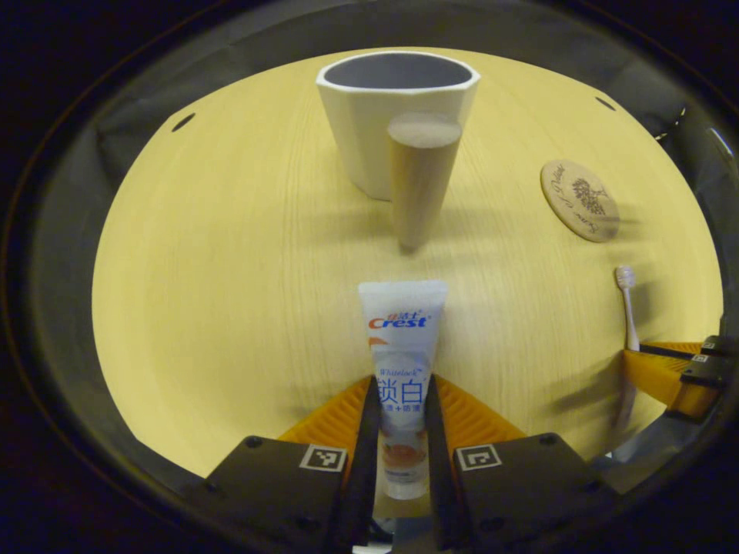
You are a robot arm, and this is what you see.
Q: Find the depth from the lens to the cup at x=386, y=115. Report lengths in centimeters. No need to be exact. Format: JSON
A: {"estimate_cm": 9}
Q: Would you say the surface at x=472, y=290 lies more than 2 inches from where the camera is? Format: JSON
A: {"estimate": true}
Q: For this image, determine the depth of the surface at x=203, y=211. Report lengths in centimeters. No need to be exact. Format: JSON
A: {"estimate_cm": 19}
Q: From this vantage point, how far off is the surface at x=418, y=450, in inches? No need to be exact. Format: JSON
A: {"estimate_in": 4}
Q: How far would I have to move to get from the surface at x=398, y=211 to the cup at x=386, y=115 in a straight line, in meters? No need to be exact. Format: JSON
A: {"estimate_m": 0.06}
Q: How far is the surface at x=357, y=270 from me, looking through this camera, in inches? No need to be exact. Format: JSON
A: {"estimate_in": 6}
